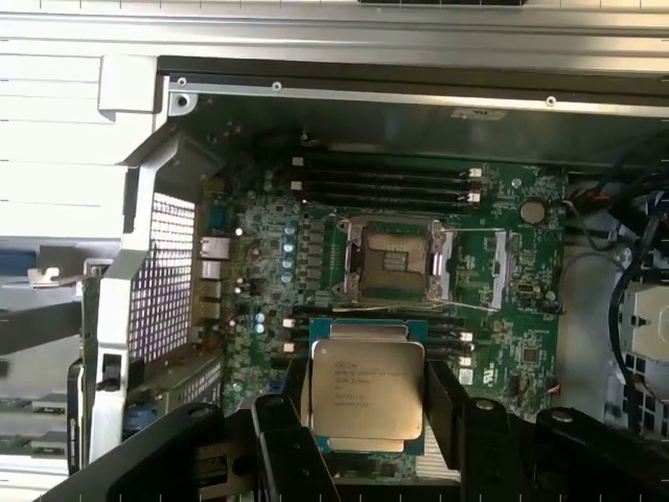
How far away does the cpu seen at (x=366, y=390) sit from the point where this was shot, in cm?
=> 14.2
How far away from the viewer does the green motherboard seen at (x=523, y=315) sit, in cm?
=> 35.2
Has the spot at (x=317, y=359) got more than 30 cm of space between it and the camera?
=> no
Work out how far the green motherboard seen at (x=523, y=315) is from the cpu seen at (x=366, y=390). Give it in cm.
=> 25.9
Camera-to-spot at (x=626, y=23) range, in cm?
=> 36.3
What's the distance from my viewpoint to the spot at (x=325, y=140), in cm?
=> 33.1
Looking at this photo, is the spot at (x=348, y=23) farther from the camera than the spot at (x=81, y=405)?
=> yes
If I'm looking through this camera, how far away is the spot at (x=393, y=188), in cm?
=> 35.6
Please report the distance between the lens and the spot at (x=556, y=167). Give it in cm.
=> 34.7
